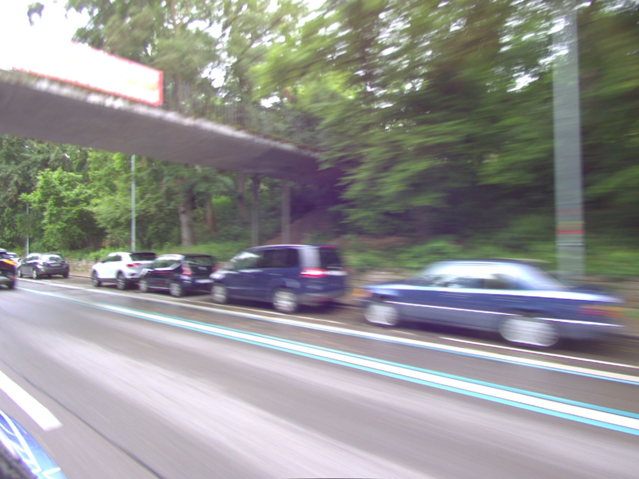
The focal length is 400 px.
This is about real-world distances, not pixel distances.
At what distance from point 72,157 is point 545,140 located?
40.5m

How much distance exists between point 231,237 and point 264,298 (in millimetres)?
13276

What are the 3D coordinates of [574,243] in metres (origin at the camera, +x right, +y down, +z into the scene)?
(6.70, 0.10, 10.19)

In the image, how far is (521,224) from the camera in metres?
11.0

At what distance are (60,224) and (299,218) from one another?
1894 cm

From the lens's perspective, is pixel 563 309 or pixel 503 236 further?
pixel 503 236

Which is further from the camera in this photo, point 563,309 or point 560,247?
point 560,247

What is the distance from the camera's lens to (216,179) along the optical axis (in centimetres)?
2116

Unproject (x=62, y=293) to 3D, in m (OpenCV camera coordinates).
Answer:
(-9.92, 2.03, 15.82)

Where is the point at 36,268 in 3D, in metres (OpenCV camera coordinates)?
(-15.95, 1.58, 23.15)

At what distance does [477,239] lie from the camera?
491 inches

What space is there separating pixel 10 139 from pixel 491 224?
3937 centimetres

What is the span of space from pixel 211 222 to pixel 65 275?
10214 mm

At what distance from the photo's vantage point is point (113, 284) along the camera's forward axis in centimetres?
1678

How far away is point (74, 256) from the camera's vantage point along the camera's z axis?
33.5 meters

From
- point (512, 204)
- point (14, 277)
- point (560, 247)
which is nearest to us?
point (560, 247)

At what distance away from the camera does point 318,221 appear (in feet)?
68.8

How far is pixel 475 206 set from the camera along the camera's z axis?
14.8 meters

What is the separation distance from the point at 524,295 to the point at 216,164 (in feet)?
42.2

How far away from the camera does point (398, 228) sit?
52.3 ft

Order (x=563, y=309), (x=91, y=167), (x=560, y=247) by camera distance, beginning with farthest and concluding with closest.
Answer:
(x=91, y=167), (x=560, y=247), (x=563, y=309)

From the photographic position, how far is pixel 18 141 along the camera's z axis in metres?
35.2

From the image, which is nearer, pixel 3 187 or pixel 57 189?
pixel 57 189
